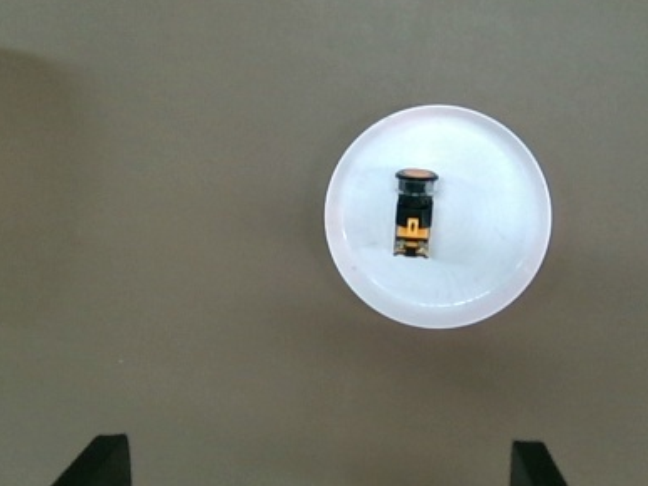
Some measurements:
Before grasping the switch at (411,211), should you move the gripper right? Yes.
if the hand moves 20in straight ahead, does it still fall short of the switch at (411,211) No.
